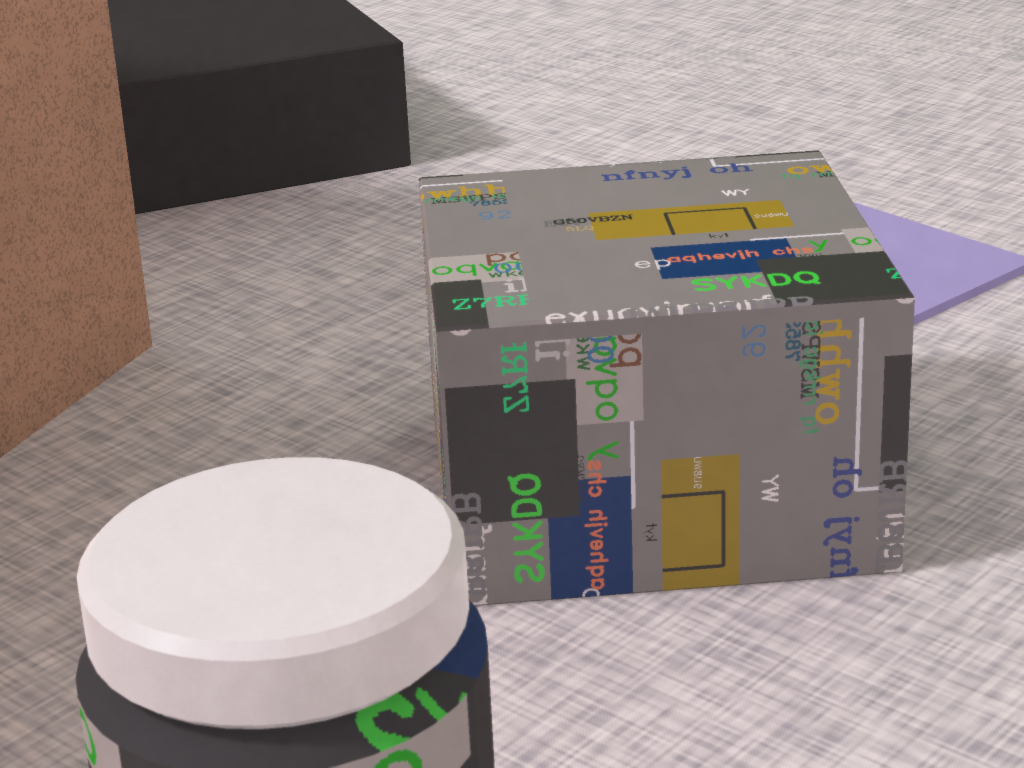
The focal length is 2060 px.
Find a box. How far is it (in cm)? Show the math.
Position in the image: (665, 376)
Edges: (433, 392), (911, 360)
Apparent size = sqrt((911 - 433)^2 + (392 - 360)^2) = 479 px
True size: about 11.1 cm
Depth = focal length * true size / apparent size = 2060 * 11.1 / 479 = 47.7 cm
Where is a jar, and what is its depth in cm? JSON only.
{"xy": [283, 625], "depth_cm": 29.4}
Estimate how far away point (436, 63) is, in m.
0.897
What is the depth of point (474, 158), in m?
0.784
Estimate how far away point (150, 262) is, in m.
0.703
